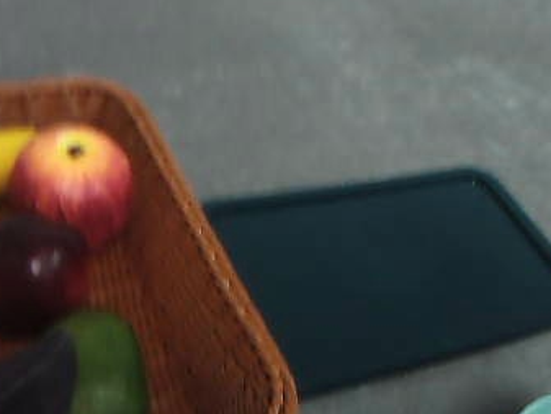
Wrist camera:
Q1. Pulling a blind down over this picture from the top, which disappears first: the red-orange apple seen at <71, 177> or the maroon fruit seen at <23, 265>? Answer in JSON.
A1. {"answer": "the red-orange apple"}

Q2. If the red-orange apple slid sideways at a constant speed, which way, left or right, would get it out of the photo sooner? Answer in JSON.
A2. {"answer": "left"}

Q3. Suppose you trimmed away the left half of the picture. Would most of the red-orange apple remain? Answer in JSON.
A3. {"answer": "no"}

